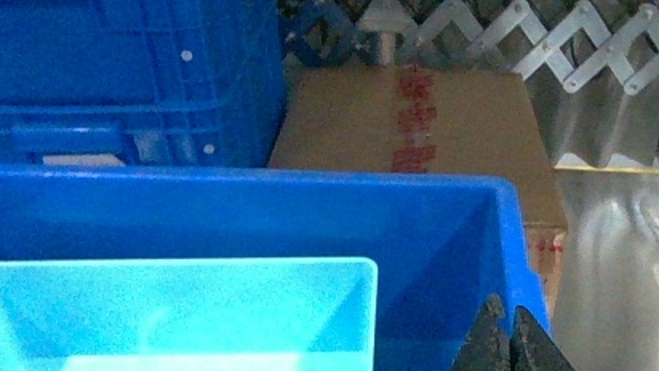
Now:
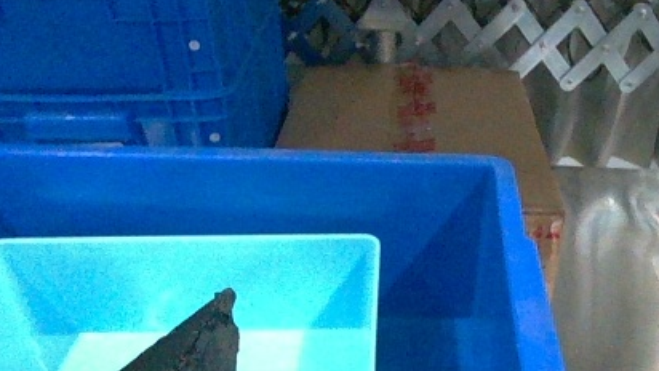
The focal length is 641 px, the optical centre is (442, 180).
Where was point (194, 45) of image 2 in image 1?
[186, 55]
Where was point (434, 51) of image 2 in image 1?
[435, 52]
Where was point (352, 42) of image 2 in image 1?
[351, 43]
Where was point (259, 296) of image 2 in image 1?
[253, 319]
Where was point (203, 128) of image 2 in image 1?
[197, 140]
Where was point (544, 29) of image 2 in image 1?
[548, 30]
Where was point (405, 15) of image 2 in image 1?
[405, 15]
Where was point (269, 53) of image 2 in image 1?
[265, 58]
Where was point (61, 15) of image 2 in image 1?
[49, 24]
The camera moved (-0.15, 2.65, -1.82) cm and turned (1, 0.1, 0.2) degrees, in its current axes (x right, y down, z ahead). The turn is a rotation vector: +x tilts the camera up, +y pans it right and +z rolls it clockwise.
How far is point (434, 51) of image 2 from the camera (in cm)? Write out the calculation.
Match in image 1: (435, 52)
Lens distortion: small
Without the rotation = (435, 52) rotated by (-1, -0.1, -0.2) degrees = (433, 64)
Disparity in y = 64 - 51 = 13 px
Pixels from centre = 64 - 180 = -116 px
Depth = (focal length * move down - pixels from centre * move ahead) / disparity = (641 * 2.65 - (-116) * (-1.82)) / 13 = (1698.65 - 211.12) / 13 = 1487.53 / 13 = 114.4 cm
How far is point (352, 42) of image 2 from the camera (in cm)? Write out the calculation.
Match in image 1: (351, 43)
Lens distortion: small
Without the rotation = (351, 43) rotated by (-1, -0.1, -0.2) degrees = (350, 55)
Disparity in y = 55 - 42 = 13 px
Pixels from centre = 55 - 180 = -125 px
Depth = (focal length * move down - pixels from centre * move ahead) / disparity = (641 * 2.65 - (-125) * (-1.82)) / 13 = (1698.65 - 227.5) / 13 = 1471.15 / 13 = 113.2 cm
